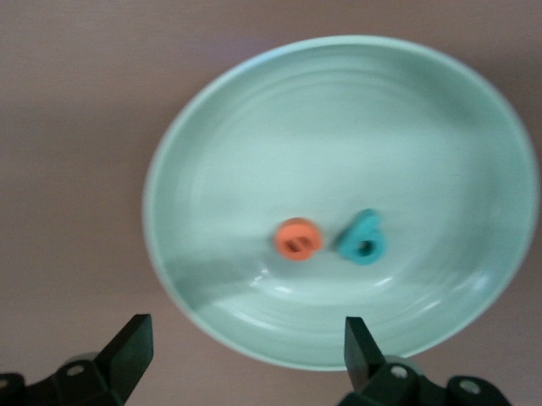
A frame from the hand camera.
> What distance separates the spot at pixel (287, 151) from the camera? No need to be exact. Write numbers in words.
seventeen centimetres
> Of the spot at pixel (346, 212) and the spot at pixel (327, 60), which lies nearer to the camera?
the spot at pixel (327, 60)
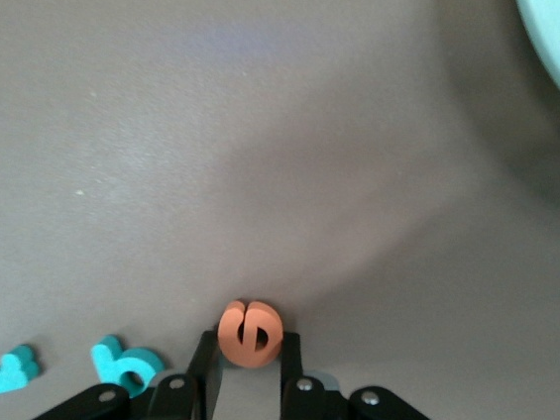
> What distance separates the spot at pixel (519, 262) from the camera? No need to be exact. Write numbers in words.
fifteen centimetres
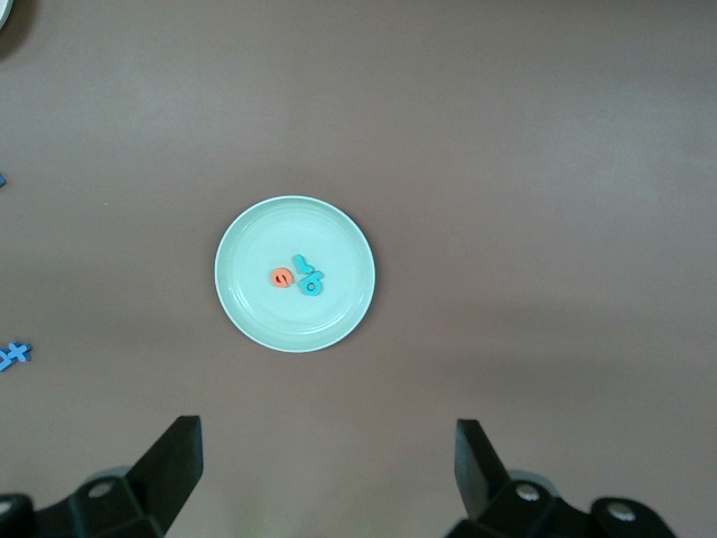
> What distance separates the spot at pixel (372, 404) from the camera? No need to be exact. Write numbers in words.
fifty-nine centimetres
